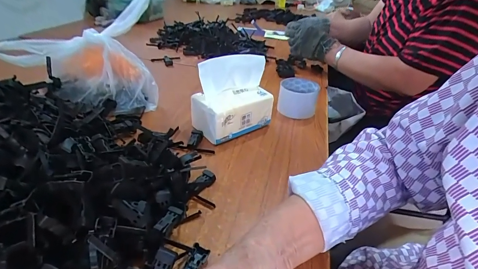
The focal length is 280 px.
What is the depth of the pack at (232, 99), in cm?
53.4
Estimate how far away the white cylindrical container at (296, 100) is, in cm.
63.0
